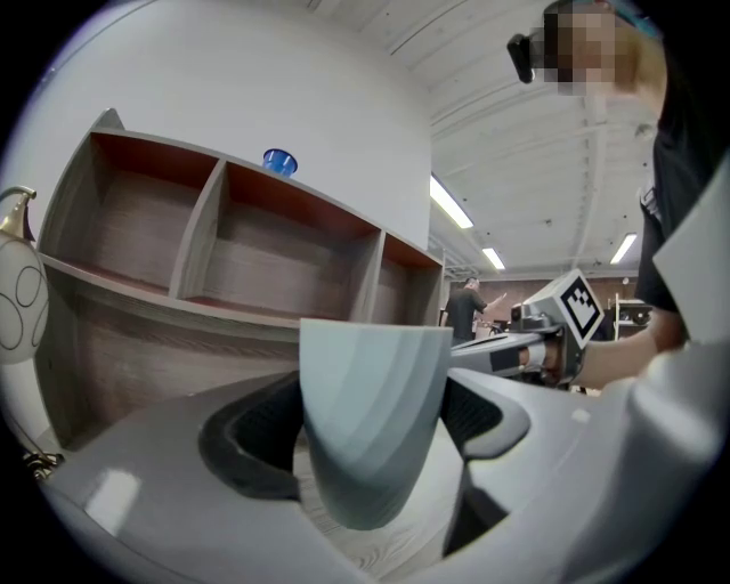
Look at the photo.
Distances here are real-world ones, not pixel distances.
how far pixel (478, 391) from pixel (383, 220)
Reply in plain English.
Around 0.547 meters, point to point.
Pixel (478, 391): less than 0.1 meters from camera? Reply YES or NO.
YES
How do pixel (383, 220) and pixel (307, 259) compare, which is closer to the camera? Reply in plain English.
It's pixel (307, 259).
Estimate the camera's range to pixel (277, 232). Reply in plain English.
0.338 meters from the camera.
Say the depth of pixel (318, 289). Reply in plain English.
Its depth is about 0.398 meters.
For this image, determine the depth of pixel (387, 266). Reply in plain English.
Approximately 0.528 meters.
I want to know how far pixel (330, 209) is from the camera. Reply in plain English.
The depth is 0.297 meters.
